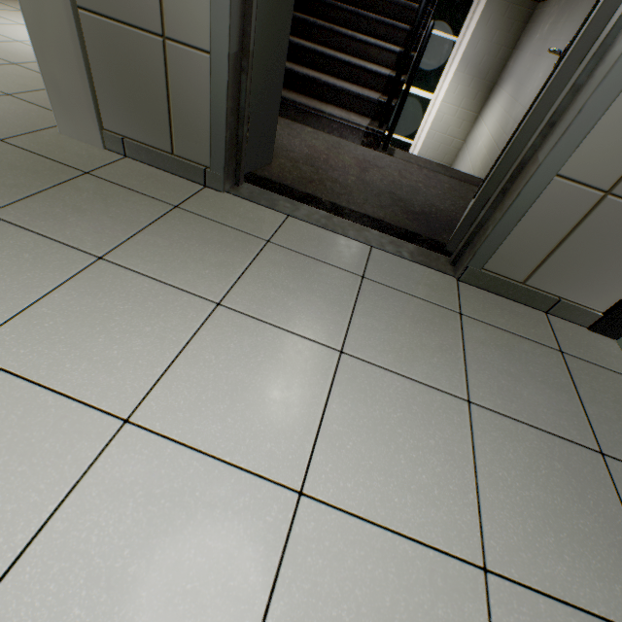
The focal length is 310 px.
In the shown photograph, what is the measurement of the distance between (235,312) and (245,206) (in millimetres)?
803

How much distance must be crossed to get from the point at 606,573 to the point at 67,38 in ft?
9.36

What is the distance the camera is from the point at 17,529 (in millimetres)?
643

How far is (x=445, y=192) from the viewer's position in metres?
2.61

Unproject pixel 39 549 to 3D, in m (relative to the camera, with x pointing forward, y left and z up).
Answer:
(0.63, 0.55, -0.48)

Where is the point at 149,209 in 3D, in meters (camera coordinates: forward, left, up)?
(1.50, 0.78, 0.49)

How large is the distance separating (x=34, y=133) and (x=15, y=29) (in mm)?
2461

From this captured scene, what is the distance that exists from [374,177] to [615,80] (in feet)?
5.05

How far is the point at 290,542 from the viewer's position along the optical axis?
73 cm

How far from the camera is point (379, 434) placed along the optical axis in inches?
38.3

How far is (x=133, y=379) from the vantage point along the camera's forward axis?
0.91 meters

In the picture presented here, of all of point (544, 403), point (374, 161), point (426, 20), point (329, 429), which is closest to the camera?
point (329, 429)

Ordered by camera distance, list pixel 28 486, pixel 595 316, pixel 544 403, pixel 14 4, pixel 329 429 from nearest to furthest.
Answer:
pixel 28 486
pixel 329 429
pixel 544 403
pixel 595 316
pixel 14 4

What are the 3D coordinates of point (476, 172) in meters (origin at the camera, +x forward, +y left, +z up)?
(4.83, -2.57, 2.15)

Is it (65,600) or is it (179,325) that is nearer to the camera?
(65,600)

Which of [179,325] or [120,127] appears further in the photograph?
[120,127]

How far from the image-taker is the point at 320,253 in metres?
1.58

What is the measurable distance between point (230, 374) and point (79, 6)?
1787mm

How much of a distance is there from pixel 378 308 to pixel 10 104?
2.55 m

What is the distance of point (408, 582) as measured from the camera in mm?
732

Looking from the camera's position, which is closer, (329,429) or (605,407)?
(329,429)

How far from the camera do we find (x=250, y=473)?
81 cm

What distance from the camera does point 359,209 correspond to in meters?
2.02
